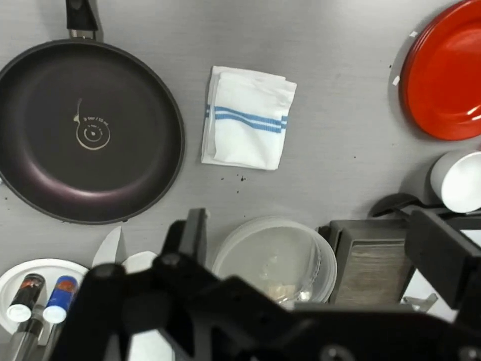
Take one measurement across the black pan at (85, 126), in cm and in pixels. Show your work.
Physical size ≈ 31.1 cm
Edges: (15, 58), (151, 205)
Size in pixels = sqrt((151 - 15)^2 + (205 - 58)^2) = 200 px
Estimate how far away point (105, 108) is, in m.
0.635
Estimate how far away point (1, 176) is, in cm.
60.0
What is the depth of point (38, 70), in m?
0.590
